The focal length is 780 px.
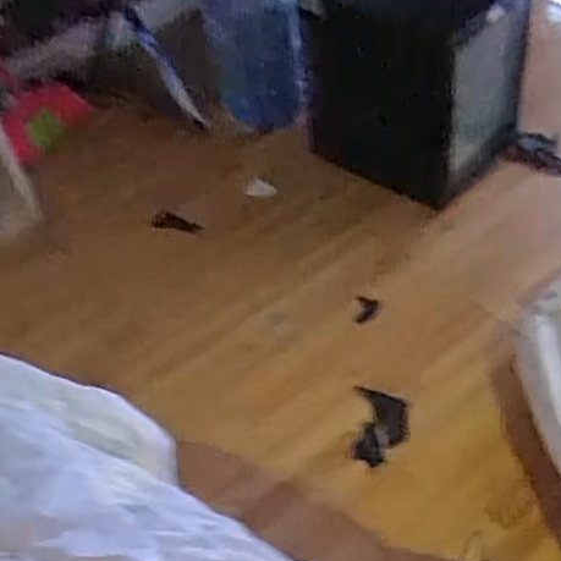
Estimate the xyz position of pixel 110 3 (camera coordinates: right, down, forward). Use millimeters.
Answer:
(-420, -688, 2246)

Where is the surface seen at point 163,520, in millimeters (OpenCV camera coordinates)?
(-143, 293, 945)

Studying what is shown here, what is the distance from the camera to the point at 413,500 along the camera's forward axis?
1.466m

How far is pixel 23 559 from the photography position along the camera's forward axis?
0.860 metres

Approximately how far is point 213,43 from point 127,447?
129.2 cm

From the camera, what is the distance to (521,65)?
2251mm

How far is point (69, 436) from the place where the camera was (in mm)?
1050

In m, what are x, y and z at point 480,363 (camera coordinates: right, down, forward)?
(0.440, 0.182, 1.682)

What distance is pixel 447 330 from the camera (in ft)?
5.724

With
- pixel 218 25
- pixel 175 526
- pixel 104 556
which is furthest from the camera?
pixel 218 25

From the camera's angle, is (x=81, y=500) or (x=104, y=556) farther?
(x=81, y=500)

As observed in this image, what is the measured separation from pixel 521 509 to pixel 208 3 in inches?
53.52

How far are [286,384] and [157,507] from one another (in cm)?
74.4

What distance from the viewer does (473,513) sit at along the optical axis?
142.5 centimetres

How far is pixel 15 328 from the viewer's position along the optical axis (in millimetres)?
2165

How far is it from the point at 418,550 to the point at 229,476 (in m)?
0.390

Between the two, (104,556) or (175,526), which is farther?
(175,526)

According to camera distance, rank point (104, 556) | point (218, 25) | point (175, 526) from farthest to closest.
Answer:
point (218, 25) → point (175, 526) → point (104, 556)

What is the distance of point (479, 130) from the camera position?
2276 millimetres

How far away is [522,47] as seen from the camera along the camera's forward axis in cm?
225.7

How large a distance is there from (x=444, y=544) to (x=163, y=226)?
1.153 m

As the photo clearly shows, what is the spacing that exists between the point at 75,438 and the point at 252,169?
1208 millimetres
